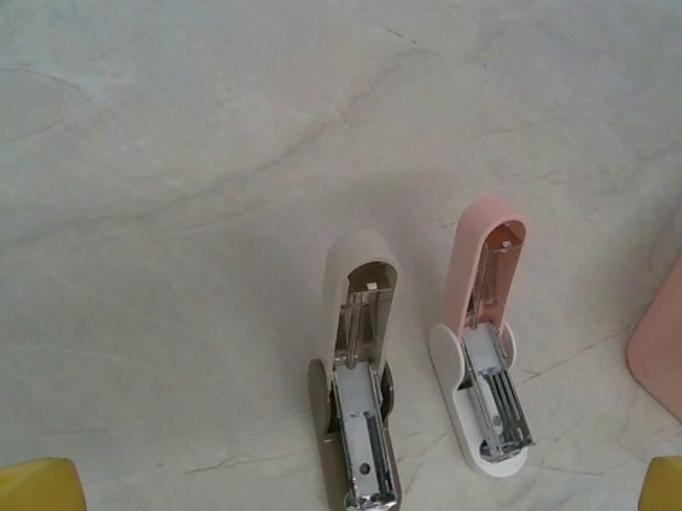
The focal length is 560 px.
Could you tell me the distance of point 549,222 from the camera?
28.3cm

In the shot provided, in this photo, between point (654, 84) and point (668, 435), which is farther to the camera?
point (654, 84)

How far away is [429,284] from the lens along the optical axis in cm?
25.4

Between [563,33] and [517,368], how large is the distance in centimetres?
21.5

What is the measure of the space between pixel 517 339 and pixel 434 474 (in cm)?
7.4

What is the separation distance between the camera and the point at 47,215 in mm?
227

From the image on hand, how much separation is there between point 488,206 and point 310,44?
0.15 metres

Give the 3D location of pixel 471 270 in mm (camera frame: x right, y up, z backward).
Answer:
(47, -5, -199)

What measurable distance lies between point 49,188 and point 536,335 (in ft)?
0.73

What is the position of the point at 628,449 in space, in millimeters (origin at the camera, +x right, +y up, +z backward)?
(131, -88, -245)

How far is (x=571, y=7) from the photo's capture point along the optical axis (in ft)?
1.15

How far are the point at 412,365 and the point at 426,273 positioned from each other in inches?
1.73

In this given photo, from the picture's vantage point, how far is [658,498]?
0.09 metres

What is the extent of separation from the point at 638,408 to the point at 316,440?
154 millimetres

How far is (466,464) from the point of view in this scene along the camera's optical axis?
226 millimetres

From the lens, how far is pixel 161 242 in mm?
233

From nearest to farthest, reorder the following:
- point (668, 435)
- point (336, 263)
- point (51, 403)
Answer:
1. point (336, 263)
2. point (51, 403)
3. point (668, 435)

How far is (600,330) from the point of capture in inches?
10.44

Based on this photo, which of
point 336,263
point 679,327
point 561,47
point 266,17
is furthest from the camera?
point 561,47

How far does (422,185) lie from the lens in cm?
27.4

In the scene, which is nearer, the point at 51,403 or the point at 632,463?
the point at 51,403

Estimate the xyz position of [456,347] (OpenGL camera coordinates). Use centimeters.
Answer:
(4.6, -3.6, -21.7)

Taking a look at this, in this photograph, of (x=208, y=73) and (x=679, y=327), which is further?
(x=208, y=73)
